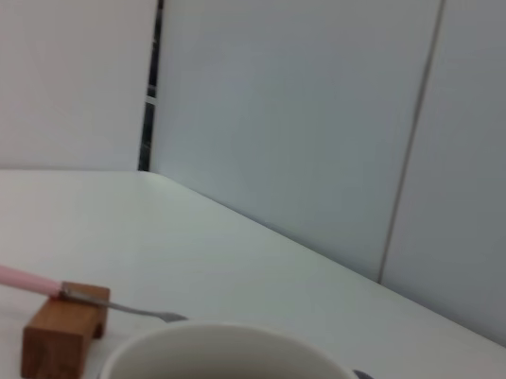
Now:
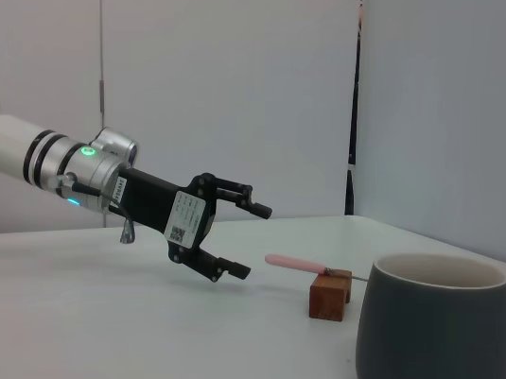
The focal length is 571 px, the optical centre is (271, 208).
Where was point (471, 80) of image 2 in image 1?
[307, 20]
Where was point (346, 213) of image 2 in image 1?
[141, 169]
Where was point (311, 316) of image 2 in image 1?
[25, 376]
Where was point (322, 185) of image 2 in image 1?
[109, 132]
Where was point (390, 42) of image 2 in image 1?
out of view
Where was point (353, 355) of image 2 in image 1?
out of view
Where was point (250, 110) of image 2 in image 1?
[4, 12]
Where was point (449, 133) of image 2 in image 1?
[274, 86]
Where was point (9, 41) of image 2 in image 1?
out of view
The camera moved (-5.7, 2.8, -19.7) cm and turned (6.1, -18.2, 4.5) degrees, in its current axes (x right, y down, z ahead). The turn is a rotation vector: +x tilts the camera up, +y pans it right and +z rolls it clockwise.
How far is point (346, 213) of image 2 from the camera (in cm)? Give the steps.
Match in image 1: (141, 169)
Lens distortion: small
With the camera's turn undone = (141, 169) rotated by (-6.1, 18.2, -4.5) degrees = (325, 234)
Disparity in x = 325 - 346 = -21 px
Pixels from centre = 325 - 271 = 54 px
Depth = (focal length * move right - pixels from centre * move ahead) / disparity = (571 * (-5.7) - 54 * (-19.7)) / (-21) = (-3254.7 - (-1063.8)) / (-21) = -2190.9 / (-21) = 104.3 cm
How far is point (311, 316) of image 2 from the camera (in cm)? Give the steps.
Match in image 1: (25, 376)
Lens distortion: small
With the camera's turn undone = (25, 376) rotated by (-6.1, 18.2, -4.5) degrees = (230, 440)
Disparity in y = 440 - 316 = 124 px
Pixels from centre = 440 - 208 = 232 px
Depth = (focal length * move down - pixels from centre * move ahead) / disparity = (571 * 2.8 - 232 * (-19.7)) / 124 = (1598.8 - (-4570.4)) / 124 = 6169.2 / 124 = 49.8 cm
